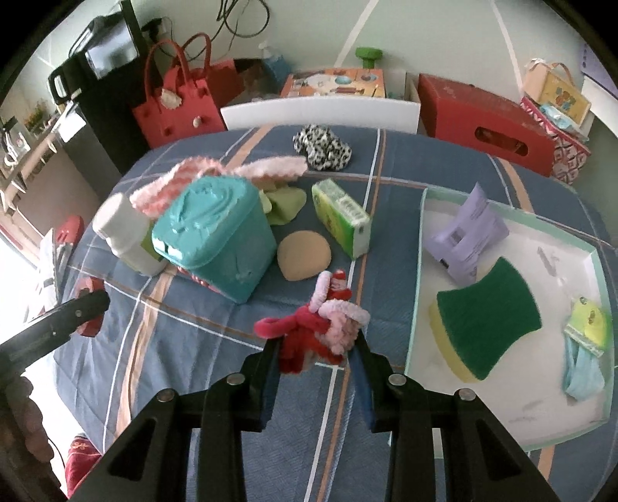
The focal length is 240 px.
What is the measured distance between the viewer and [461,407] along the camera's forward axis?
0.059 metres

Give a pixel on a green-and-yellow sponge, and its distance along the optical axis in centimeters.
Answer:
(486,316), 14.0 centimeters

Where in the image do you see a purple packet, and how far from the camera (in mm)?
[467, 239], 164 mm

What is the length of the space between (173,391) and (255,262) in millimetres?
137

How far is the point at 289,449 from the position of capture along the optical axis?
142 millimetres

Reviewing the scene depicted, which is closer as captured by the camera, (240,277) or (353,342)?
(353,342)

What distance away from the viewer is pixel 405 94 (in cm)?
46.8

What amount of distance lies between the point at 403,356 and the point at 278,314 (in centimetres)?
10.8

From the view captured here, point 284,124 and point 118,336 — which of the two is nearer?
point 118,336

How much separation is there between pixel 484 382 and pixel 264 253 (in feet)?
0.717

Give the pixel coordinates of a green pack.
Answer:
(340, 216)

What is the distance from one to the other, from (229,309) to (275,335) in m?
0.119

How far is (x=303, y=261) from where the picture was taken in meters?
0.208

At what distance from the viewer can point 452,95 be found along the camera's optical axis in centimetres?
32.8

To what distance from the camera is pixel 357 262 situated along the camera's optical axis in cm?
21.2

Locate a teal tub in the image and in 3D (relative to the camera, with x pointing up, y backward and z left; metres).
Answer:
(216,235), at (0.024, -0.144, 0.062)

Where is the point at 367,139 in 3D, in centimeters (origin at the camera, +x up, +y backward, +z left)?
(20.3, -31.6, -8.3)

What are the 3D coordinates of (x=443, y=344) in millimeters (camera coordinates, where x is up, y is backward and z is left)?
(-57, -161, -103)

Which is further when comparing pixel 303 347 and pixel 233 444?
pixel 303 347

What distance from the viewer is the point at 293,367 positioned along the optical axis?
10.4 centimetres

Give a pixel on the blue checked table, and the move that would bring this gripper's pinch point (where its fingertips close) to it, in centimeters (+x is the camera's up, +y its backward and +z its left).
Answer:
[185, 347], offset (-3.4, -6.3, 12.0)

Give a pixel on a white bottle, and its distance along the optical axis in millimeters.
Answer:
(123, 235), 183 millimeters

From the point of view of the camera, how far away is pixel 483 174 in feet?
0.843
